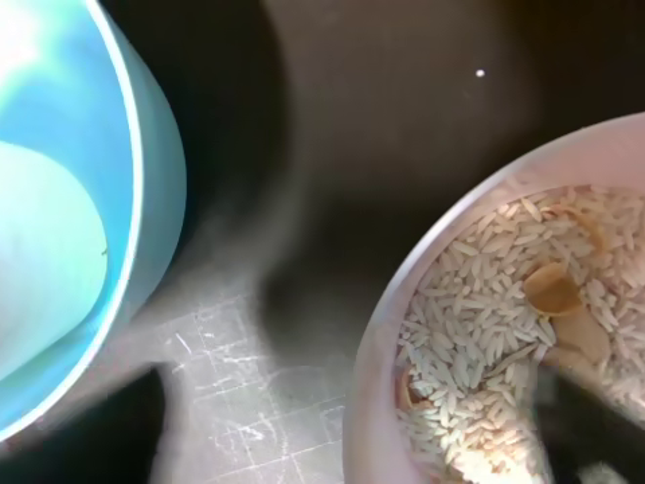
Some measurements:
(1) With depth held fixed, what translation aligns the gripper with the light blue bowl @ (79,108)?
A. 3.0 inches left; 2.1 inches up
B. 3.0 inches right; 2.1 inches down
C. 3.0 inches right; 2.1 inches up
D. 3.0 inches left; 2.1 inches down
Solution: A. 3.0 inches left; 2.1 inches up
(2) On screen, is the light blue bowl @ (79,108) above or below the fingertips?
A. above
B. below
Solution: A. above
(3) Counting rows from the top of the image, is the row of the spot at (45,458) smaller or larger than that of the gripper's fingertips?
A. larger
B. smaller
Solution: A. larger
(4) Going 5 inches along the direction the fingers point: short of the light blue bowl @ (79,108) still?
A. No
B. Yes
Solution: A. No
